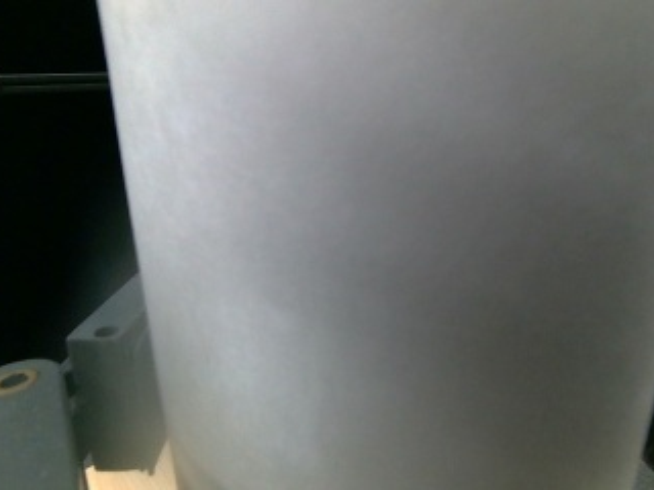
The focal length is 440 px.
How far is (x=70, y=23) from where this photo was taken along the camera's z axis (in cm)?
101.1

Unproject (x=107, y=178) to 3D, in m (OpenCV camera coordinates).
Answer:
(-0.566, -0.171, 1.153)

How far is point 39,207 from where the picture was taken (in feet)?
3.498

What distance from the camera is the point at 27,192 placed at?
1.042 metres

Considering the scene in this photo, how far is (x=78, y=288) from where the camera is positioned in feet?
3.849

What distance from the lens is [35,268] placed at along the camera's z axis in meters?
1.094

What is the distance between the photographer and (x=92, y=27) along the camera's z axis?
1.042 meters

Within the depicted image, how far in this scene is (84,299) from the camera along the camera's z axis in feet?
3.906

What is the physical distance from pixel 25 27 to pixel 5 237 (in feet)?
1.532

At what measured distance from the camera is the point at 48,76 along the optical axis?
1.001 metres

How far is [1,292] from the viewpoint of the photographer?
41.62 inches

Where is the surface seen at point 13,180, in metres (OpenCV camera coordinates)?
(-0.712, -0.146, 1.017)

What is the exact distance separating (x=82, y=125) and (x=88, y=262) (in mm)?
349

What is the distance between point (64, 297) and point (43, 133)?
0.410 meters

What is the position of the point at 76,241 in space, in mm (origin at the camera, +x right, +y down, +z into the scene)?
(-638, -8, 1141)
